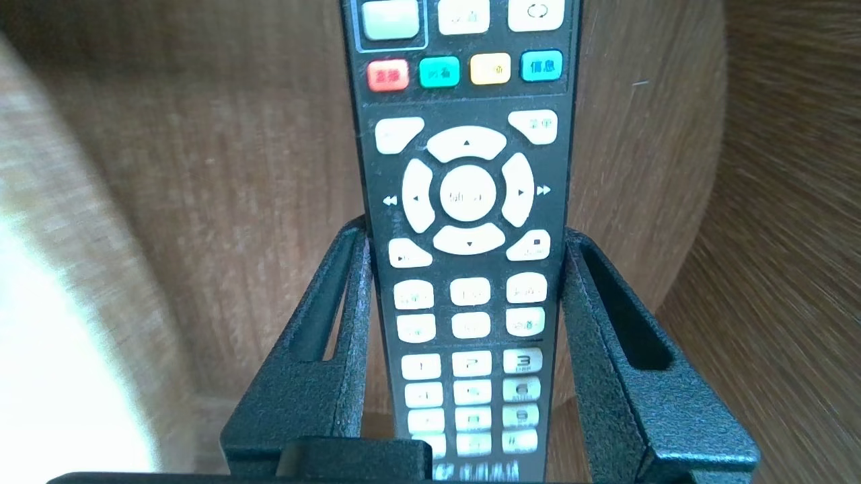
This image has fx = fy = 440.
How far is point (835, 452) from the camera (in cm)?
11.6
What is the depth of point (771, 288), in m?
0.142
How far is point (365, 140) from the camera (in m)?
0.097
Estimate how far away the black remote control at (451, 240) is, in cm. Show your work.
Physical size ≈ 4.6 cm
Endpoints: (372, 240), (563, 240)
Size in pixels = 563 - 372 = 191 px
Distance = focal length * physical size / size in pixels = 440 * 4.6 / 191 = 10.6 cm
